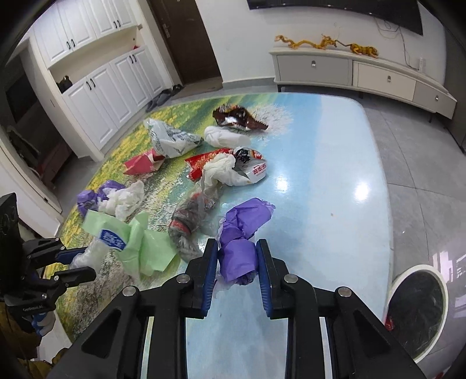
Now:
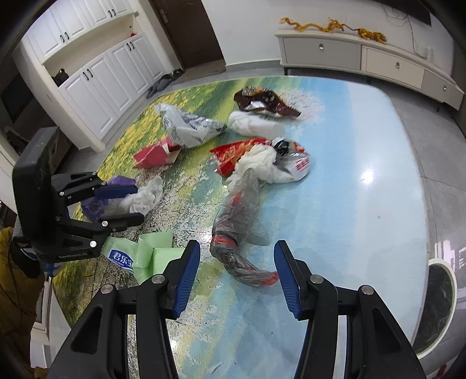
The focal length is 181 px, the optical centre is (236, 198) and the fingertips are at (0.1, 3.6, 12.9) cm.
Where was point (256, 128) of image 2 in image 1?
[226, 141]
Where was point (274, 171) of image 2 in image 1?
[233, 175]
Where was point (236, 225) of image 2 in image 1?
[191, 215]
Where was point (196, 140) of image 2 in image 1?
[176, 151]
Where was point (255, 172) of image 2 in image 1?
[215, 176]
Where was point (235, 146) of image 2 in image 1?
[205, 156]
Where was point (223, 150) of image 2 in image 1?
[196, 160]
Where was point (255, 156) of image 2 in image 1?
[216, 163]
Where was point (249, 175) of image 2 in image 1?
[209, 178]
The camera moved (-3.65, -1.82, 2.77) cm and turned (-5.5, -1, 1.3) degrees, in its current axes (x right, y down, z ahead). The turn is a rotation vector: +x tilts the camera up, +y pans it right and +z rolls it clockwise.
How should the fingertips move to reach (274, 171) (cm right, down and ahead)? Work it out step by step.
Same point in image 1: (233, 175)
Lens distortion: small
With the camera's turn undone = (233, 175) rotated by (5.5, 1, -1.3) degrees = (235, 157)
Disparity in x = 235 − 274 = -39 px
Pixels from centre = 235 − 236 = -1 px
Depth = (focal length × move right − pixels from centre × move ahead) / disparity = (181 × (-3.65) − (-1) × 2.77) / (-39) = (-660.65 − (-2.77)) / (-39) = -657.88 / (-39) = 16.9 cm
Right of the camera ≈ 3.7 cm
Down from the camera ≈ -2.6 cm
From the fingertips = (right, down, depth) − fingertips = (3.7, -2.6, 16.9) − (0.1, 3.6, 12.9) = (3.6, -6.2, 4.0) cm
If I closed now, would that point be between the fingertips? no
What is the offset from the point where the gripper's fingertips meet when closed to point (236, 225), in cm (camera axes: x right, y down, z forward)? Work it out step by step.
Same point in image 1: (191, 215)
Lens distortion: small
With the camera's turn undone = (191, 215) rotated by (5.5, 1, -1.3) degrees = (195, 199)
Disparity in x = 195 − 236 = -41 px
Pixels from centre = 195 − 236 = -41 px
Depth = (focal length × move right − pixels from centre × move ahead) / disparity = (181 × (-3.65) − (-41) × 2.77) / (-41) = (-660.65 − (-113.57)) / (-41) = -547.08 / (-41) = 13.3 cm
Right of the camera = (x − centre x) × depth / focal length = (236 − 236) × 13.3 / 181 = 0.0 cm
Down from the camera = (y − centre y) × depth / focal length = (225 − 198) × 13.3 / 181 = 2.0 cm
From the fingertips = (right, down, depth) − fingertips = (0.0, 2.0, 13.3) − (0.1, 3.6, 12.9) = (-0.1, -1.6, 0.4) cm
If I closed now, would that point be between the fingertips? maybe
